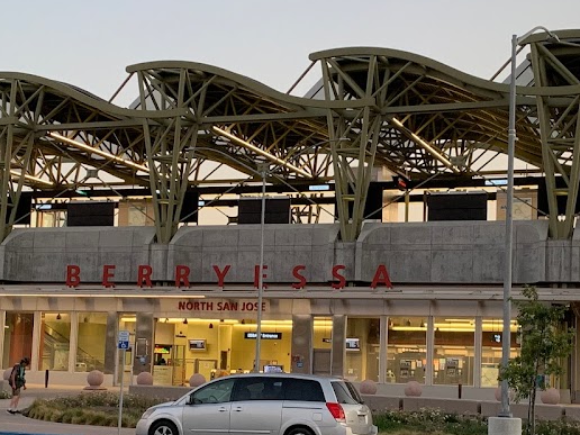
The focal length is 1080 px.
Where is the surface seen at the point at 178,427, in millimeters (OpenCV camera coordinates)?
(-2265, 4260, 21827)

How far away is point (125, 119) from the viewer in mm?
50761

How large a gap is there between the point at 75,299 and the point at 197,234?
256 inches

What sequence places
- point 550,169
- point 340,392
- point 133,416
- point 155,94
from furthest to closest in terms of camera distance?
point 155,94
point 550,169
point 133,416
point 340,392

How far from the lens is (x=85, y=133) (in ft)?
184

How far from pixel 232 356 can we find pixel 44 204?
690 inches

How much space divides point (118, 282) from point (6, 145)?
342 inches

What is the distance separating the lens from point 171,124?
4974cm

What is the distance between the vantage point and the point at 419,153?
2123 inches

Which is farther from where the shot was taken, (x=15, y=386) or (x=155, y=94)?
(x=155, y=94)

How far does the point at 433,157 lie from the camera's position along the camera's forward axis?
5345cm

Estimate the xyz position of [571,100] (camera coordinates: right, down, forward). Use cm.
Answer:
(1108, -460, 4233)

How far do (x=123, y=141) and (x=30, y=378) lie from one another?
13.9 m

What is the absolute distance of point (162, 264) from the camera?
4985 centimetres

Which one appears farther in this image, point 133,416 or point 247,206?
point 247,206

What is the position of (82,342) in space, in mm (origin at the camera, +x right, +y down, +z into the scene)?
(-9660, 5828, 50620)

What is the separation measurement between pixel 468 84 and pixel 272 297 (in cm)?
1211

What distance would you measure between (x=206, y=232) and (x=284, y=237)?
403 centimetres

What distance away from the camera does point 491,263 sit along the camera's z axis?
4405 cm

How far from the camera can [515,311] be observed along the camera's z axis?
137ft

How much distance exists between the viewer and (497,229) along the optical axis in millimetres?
44570

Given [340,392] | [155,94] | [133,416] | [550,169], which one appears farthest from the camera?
[155,94]

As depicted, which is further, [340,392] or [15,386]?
[15,386]
